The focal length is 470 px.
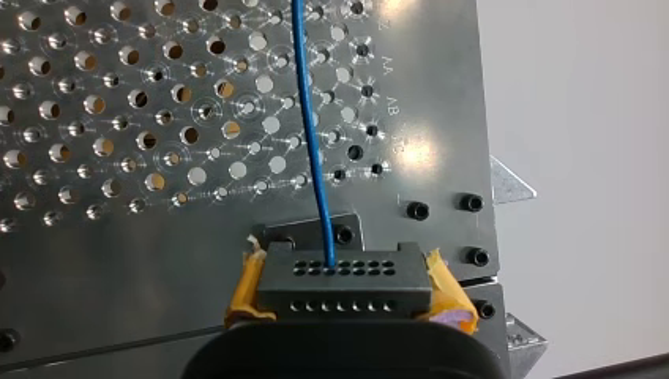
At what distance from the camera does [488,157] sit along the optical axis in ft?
0.835

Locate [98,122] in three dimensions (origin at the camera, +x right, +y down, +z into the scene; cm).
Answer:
(-11.2, -3.8, 22.5)

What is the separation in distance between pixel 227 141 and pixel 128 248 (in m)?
0.072

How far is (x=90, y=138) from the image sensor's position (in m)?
0.226

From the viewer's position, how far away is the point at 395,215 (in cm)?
25.2

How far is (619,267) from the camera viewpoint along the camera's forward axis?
0.317 m

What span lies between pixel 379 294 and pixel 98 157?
17.1 centimetres

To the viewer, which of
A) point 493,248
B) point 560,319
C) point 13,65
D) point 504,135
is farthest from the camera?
point 560,319

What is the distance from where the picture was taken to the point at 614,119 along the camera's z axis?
0.970 ft

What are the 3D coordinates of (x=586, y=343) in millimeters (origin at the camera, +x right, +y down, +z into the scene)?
(171, 96, 326)

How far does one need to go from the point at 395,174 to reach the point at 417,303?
136 millimetres

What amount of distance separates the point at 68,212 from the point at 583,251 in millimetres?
301

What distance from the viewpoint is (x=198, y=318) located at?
24.4cm

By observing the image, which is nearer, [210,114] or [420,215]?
[210,114]

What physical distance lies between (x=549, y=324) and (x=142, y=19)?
303 millimetres

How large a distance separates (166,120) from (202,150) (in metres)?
0.022

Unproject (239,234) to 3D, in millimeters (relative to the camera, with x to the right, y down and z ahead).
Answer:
(-50, 16, 241)

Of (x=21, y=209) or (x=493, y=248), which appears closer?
(x=21, y=209)

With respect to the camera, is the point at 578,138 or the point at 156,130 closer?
the point at 156,130

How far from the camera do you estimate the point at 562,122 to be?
29.0 centimetres

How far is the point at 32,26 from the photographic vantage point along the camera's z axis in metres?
0.216

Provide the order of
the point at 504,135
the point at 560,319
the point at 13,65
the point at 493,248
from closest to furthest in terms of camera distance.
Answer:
the point at 13,65 < the point at 493,248 < the point at 504,135 < the point at 560,319

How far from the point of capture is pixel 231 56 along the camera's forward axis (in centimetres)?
22.9
